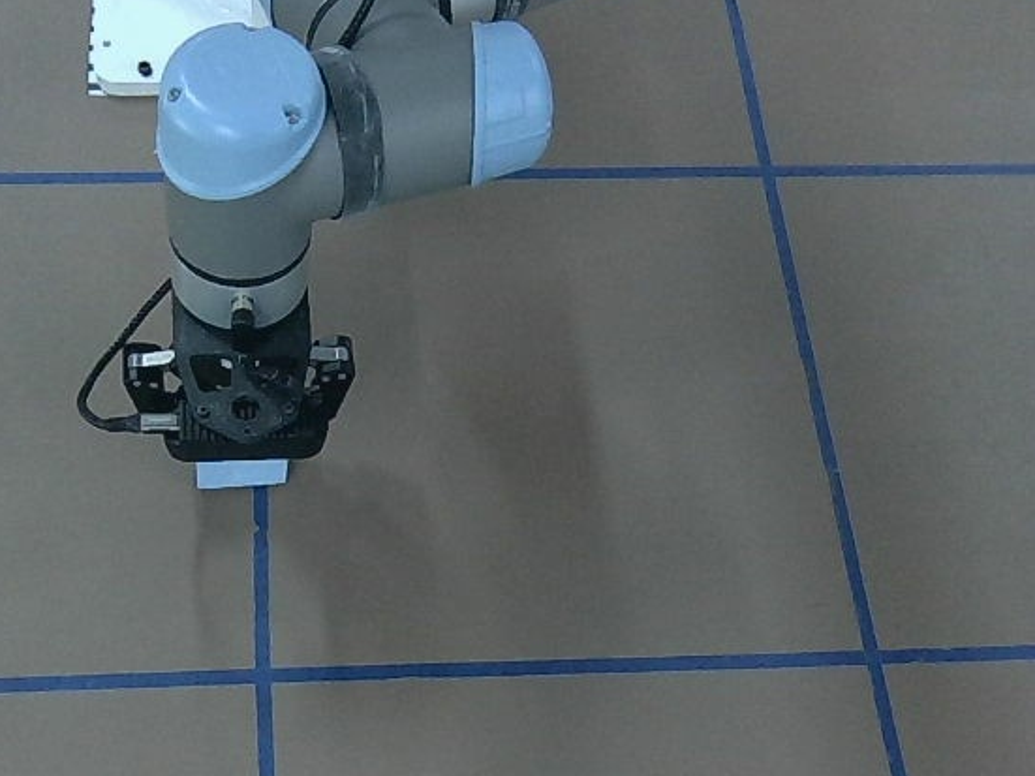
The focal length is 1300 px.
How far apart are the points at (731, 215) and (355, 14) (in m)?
0.453
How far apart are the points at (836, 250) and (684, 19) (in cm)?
24.4
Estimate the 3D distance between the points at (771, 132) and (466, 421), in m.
0.371
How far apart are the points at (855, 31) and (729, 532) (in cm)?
48.9
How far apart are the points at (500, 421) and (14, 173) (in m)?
0.416
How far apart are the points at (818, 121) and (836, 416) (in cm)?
27.6
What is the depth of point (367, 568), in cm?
87.0
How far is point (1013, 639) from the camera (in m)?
0.870
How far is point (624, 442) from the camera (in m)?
0.918
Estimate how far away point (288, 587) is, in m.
0.857
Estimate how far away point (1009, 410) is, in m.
0.941
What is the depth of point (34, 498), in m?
0.877
